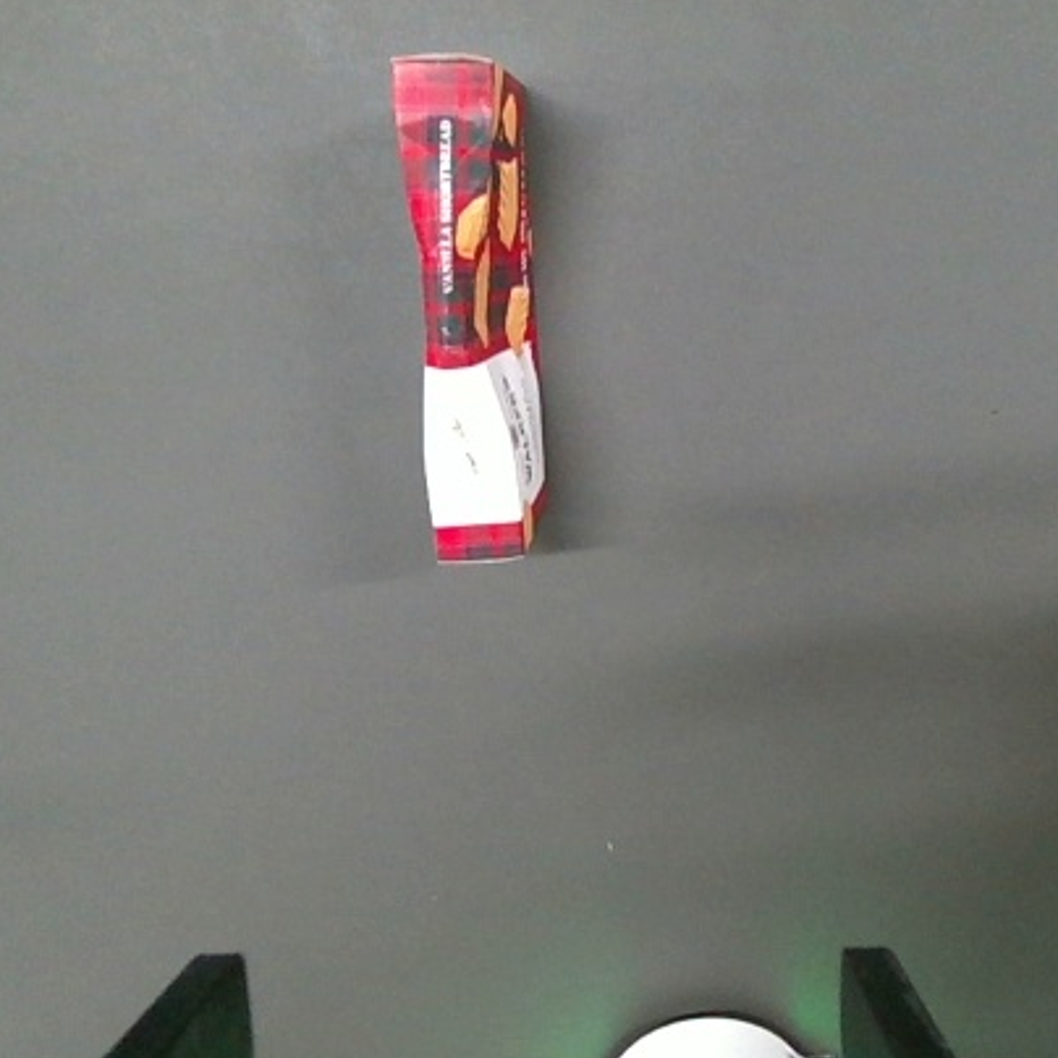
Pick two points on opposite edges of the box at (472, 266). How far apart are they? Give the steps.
True span ≈ 20.8 cm
Edges: (454, 57), (499, 561)
Span in the image = √((499 - 454)² + (561 - 57)²) = 506 px
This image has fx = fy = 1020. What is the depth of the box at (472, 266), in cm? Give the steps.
Depth = focal length · true span / span in the image = 1020 · 20.8 / 506 = 41.9 cm
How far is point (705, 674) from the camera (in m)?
0.603
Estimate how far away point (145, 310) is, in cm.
52.2
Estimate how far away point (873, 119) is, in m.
0.493
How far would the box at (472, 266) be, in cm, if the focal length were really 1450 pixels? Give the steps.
Depth = focal length · true span / span in the image = 1450 · 20.8 / 506 = 59.6 cm
